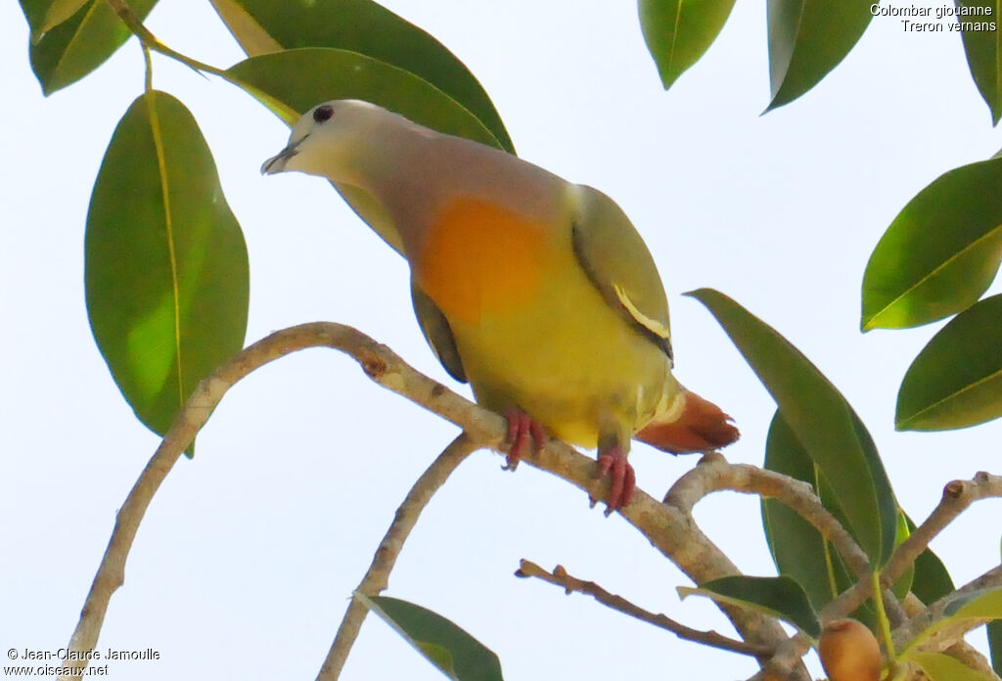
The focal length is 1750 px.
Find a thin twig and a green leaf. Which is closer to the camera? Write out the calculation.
Thin twig: pixel (637, 610), depth ≈ 53.4 cm
Green leaf: pixel (162, 260), depth ≈ 73.2 cm
Compare the depths: 53.4 < 73.2
Answer: thin twig
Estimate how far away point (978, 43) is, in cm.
72.4
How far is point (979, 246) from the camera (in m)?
0.716
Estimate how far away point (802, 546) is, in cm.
71.2
